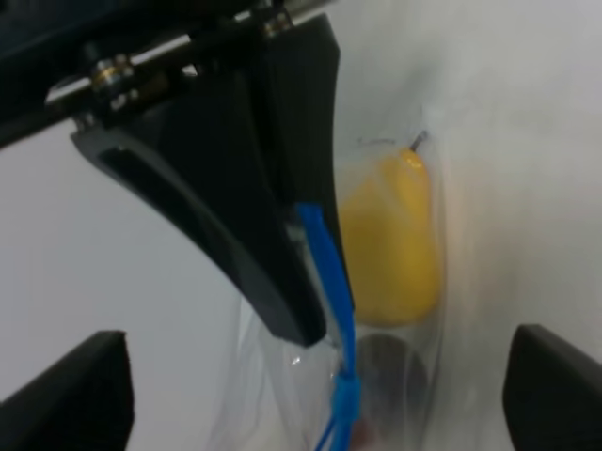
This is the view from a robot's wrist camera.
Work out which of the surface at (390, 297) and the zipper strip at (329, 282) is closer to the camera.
The zipper strip at (329, 282)
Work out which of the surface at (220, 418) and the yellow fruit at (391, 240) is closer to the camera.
The yellow fruit at (391, 240)
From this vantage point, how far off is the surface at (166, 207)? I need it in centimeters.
About 12.7 centimeters
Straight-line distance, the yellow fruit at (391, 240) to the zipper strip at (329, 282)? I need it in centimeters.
About 11.4 centimeters
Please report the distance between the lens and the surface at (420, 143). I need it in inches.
About 11.6 inches
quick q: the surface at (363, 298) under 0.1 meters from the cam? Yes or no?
No
